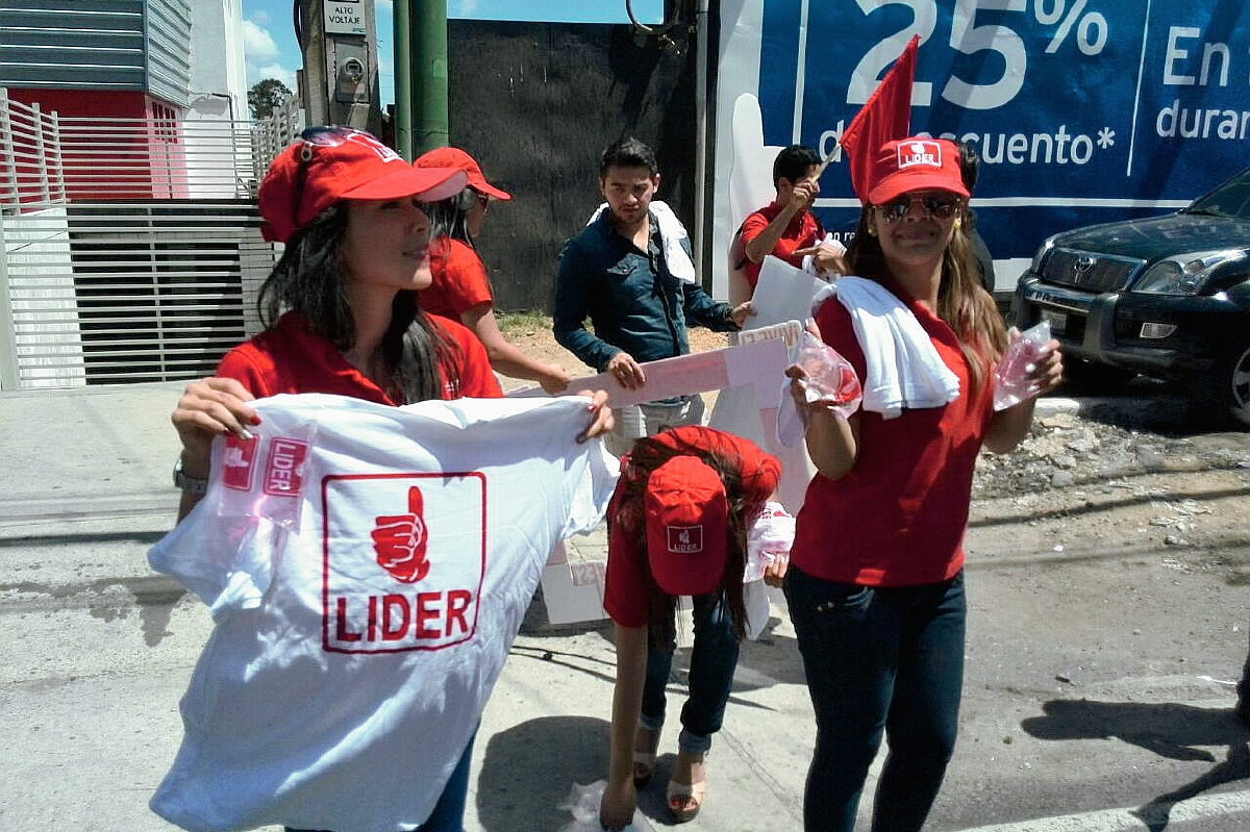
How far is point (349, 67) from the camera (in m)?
5.449
